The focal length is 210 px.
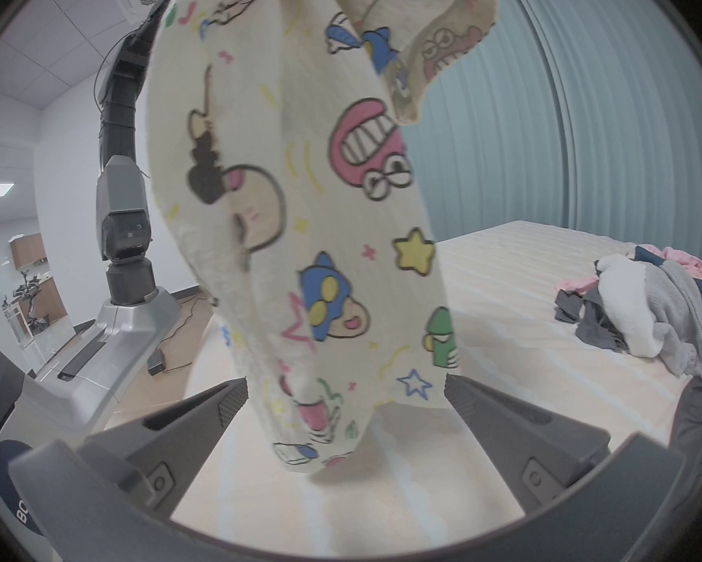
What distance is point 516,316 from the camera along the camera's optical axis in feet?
0.959

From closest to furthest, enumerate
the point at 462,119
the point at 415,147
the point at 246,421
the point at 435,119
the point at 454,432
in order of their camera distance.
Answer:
1. the point at 454,432
2. the point at 246,421
3. the point at 462,119
4. the point at 435,119
5. the point at 415,147

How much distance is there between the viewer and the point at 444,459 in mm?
138

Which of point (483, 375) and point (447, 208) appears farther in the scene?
point (447, 208)

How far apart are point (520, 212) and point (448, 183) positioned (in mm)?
655

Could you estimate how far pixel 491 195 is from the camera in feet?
4.162

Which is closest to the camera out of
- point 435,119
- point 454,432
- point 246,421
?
point 454,432

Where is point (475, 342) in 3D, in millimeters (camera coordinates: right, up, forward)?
(174, -86, 264)

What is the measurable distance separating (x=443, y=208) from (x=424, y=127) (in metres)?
0.738

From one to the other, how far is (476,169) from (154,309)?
6.002ft

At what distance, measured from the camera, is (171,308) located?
292 millimetres

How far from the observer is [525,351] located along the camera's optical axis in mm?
222

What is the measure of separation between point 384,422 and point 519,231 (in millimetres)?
985

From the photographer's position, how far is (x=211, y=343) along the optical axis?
0.334m

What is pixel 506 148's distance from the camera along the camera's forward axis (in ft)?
3.361

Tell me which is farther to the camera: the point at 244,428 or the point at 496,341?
the point at 496,341

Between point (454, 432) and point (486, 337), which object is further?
point (486, 337)

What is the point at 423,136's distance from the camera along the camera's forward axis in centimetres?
157.3

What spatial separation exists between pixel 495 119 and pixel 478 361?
62.37 inches

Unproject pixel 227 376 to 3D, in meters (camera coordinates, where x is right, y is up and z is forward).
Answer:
(-0.177, -0.138, 0.259)

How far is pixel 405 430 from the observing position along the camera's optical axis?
0.562ft

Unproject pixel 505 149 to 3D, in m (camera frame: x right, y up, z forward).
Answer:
(1.011, 0.835, 1.029)

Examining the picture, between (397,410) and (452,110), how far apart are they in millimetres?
1905
